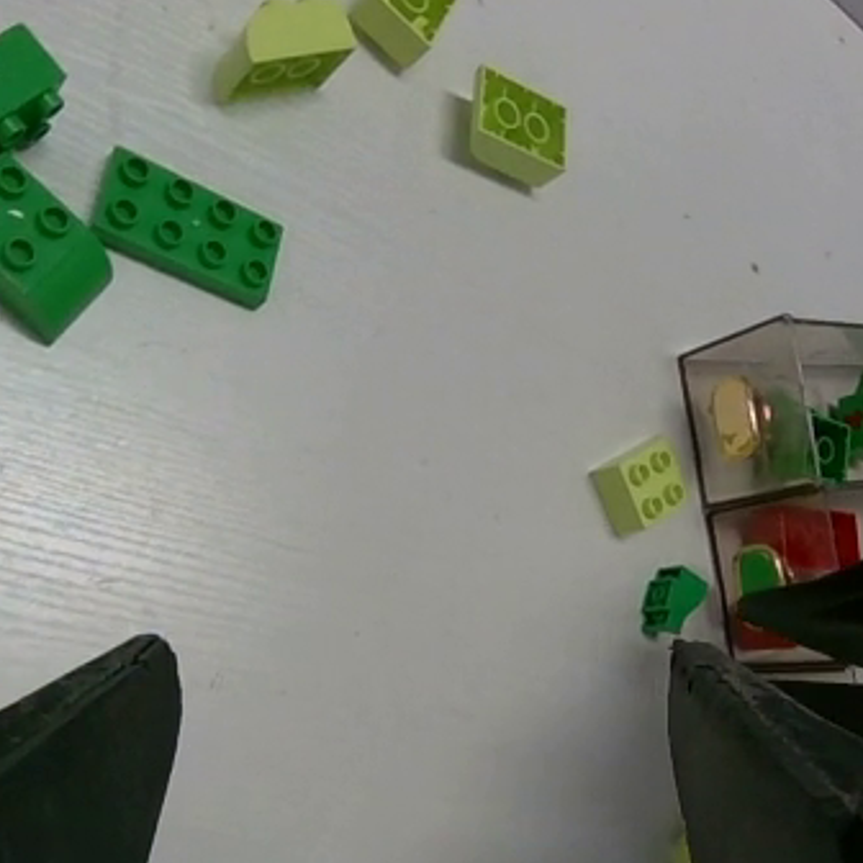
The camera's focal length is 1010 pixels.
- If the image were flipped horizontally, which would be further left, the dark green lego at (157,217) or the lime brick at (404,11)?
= the lime brick
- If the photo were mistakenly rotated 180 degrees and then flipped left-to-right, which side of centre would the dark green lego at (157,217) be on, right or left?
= left
